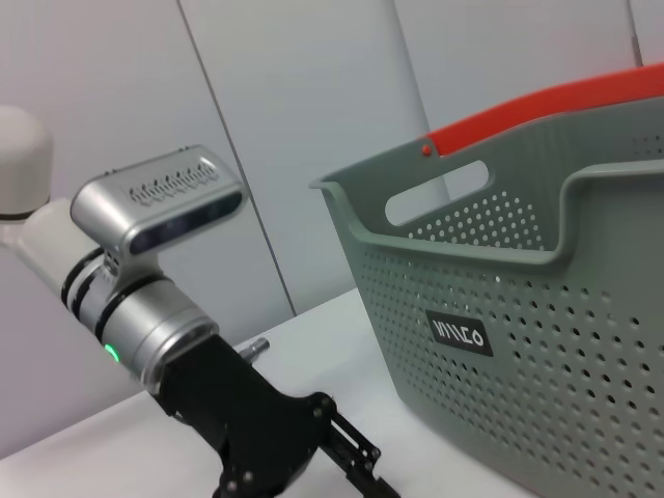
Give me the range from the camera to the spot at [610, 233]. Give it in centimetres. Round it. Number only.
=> 24
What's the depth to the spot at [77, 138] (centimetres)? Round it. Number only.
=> 74
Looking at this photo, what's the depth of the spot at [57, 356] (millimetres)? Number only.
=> 756
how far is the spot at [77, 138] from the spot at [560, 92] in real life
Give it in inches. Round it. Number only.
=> 21
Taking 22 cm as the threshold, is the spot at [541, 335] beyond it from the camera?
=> Yes
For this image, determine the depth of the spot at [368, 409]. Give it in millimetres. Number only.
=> 534
